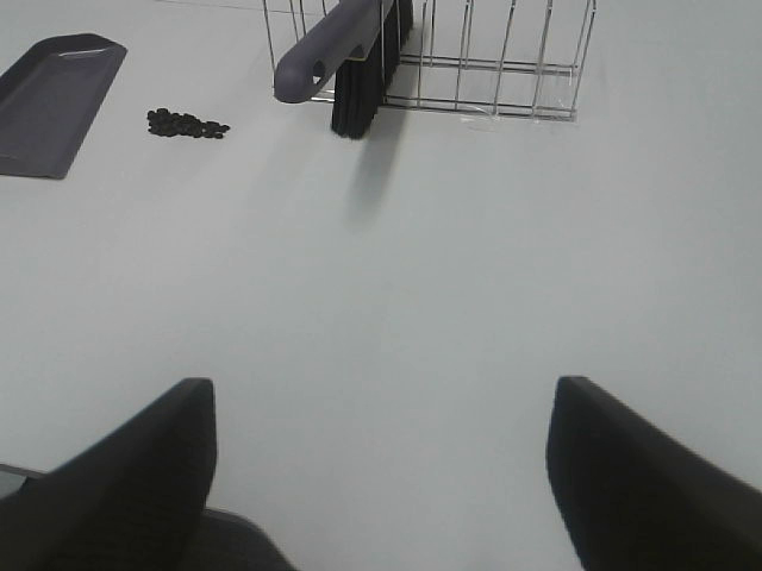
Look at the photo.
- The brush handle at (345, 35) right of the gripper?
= No.
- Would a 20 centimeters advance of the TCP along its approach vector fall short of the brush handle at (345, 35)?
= Yes.
